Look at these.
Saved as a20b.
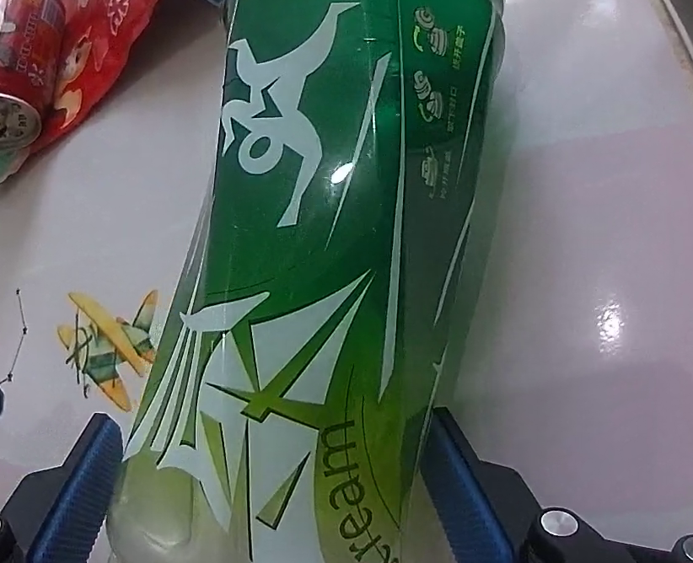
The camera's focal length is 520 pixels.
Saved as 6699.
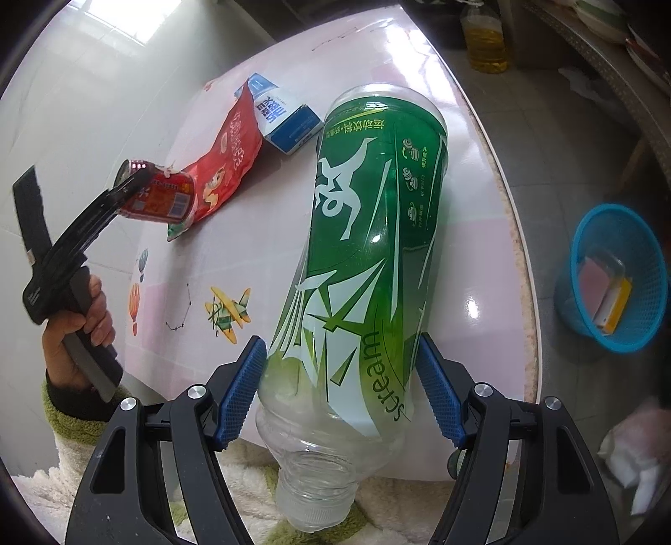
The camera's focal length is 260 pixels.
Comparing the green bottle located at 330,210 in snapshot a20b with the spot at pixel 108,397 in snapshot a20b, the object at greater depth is the spot at pixel 108,397 in snapshot a20b.
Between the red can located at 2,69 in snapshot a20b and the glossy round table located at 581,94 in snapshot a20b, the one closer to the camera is the glossy round table.
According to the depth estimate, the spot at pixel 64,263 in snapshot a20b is 9 inches from the camera.
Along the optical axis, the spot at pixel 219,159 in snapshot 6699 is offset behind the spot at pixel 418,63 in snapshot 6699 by 4 inches.
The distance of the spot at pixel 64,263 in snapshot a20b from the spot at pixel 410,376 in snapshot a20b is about 8 inches.
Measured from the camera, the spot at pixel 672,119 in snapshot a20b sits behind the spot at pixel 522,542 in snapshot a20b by 2 inches.
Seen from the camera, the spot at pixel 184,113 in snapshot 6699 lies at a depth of 21 inches.
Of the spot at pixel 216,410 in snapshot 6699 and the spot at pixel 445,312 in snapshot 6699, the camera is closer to the spot at pixel 216,410 in snapshot 6699.
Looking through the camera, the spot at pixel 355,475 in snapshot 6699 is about 3 inches away.
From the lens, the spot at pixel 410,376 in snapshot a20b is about 4 inches away.
